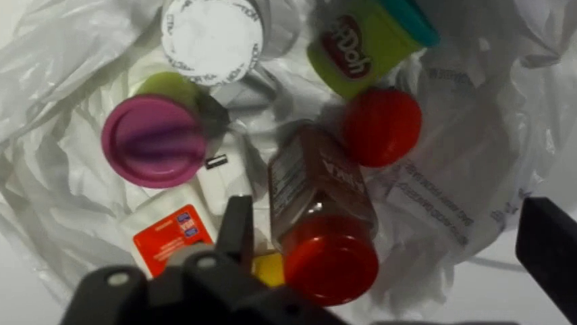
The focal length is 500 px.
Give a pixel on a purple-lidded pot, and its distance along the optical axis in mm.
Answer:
[154, 141], 248 mm

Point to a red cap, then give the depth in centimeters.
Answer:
(331,267), 22.3 centimeters

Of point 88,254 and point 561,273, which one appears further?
point 88,254

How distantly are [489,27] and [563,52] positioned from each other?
0.116 feet

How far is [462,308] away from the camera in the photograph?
407mm

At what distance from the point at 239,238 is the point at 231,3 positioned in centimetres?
9.9

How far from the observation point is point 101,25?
0.726 ft

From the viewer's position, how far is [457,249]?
283 mm

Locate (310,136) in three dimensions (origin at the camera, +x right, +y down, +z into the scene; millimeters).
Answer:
(13, -15, 285)

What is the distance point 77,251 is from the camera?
31.1cm

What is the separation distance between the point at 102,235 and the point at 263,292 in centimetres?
25.0

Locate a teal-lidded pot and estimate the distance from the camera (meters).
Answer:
(369, 32), 0.234 meters

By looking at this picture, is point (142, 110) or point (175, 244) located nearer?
point (142, 110)

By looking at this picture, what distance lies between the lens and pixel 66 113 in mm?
282

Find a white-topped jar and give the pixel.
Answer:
[213,34]

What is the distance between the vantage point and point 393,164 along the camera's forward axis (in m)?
0.282

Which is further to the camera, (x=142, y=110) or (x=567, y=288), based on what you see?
(x=142, y=110)

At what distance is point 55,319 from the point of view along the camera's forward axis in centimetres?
38.6

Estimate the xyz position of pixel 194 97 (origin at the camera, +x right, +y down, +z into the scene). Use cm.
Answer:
(-5.1, -3.5, 26.8)

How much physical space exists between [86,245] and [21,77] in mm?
127

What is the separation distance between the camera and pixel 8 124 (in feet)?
0.780

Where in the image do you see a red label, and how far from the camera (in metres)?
(175, 234), 0.292 metres
